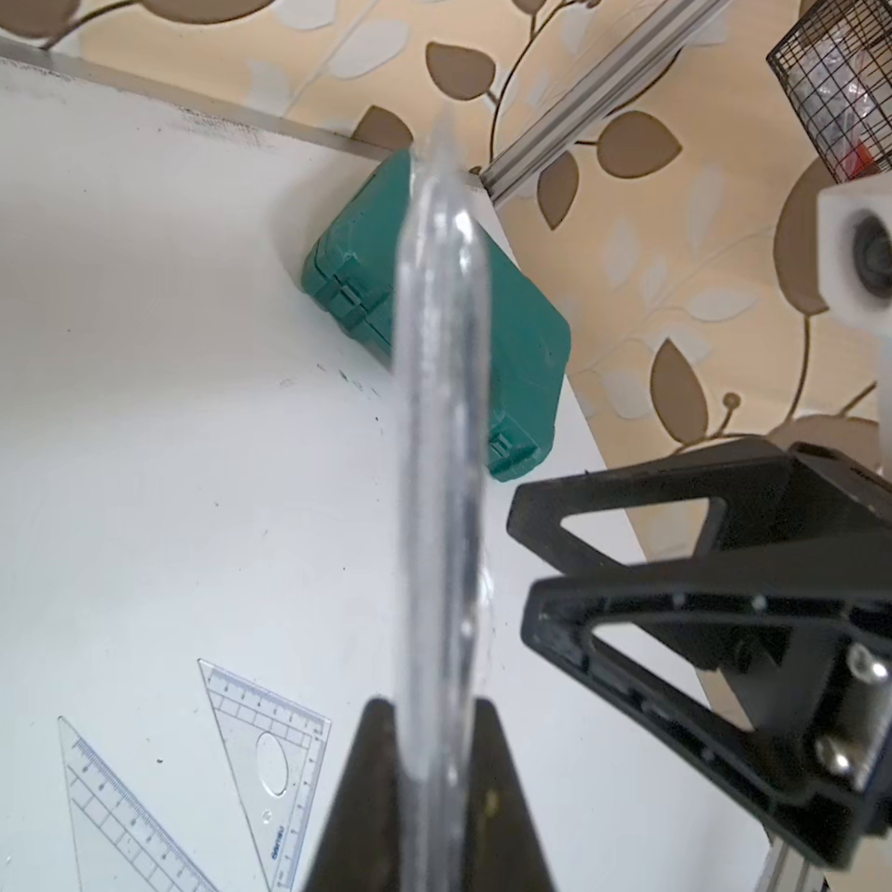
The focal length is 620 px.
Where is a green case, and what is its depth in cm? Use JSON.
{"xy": [349, 269], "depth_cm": 44.7}
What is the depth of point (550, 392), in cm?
54.7
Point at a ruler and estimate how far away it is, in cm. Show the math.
Position in the image: (255, 712)
Opposite edges: (238, 792), (320, 766)
Size in the image = √((320 - 238)² + (792 - 766)²) = 86 px
Physical size ≈ 4.3 cm
Depth = focal length · physical size / size in the image = 620 · 4.3 / 86 = 31.0 cm
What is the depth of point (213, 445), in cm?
36.7
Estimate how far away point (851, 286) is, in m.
0.173
